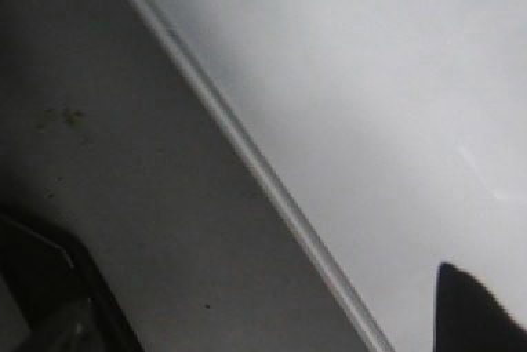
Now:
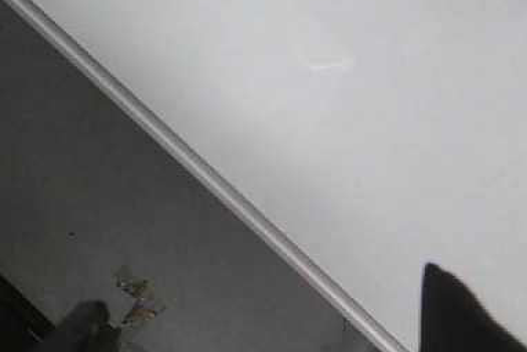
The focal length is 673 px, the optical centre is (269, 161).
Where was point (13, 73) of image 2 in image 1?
[191, 134]
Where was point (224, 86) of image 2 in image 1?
[406, 243]
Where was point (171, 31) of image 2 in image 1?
[359, 166]
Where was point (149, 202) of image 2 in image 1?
[290, 293]
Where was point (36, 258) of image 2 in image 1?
[167, 323]
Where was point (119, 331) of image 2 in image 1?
out of view
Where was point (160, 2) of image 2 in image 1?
[354, 132]
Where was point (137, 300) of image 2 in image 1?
out of view
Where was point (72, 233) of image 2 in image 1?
[207, 307]
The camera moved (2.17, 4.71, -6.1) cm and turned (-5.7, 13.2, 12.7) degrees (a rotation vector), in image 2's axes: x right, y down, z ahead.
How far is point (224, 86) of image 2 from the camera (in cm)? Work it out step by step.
Match in image 1: (406, 243)
Lens distortion: small
Without the rotation = (406, 243) rotated by (5.7, -13.2, -12.7) degrees = (257, 161)
Disparity in y = 161 - 86 = 75 px
Pixels from centre = 161 - 161 = 0 px
Depth = (focal length * move down - pixels from centre * move ahead) / disparity = (673 * 4.71 - 0 * (-6.1)) / 75 = (3169.83 - 0) / 75 = 3169.83 / 75 = 42.3 cm
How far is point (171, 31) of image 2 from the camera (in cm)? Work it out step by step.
Match in image 1: (359, 166)
Lens distortion: small
Without the rotation = (359, 166) rotated by (5.7, -13.2, -12.7) degrees = (196, 96)
Disparity in y = 96 - 31 = 65 px
Pixels from centre = 96 - 161 = -65 px
Depth = (focal length * move down - pixels from centre * move ahead) / disparity = (673 * 4.71 - (-65) * (-6.1)) / 65 = (3169.83 - 396.5) / 65 = 2773.33 / 65 = 42.7 cm
